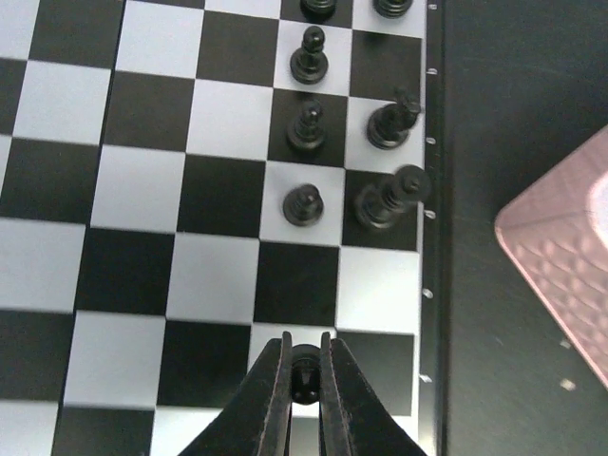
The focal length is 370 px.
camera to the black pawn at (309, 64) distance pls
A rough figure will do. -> Looks like 0.15 metres.
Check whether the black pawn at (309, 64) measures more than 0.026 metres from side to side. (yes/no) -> no
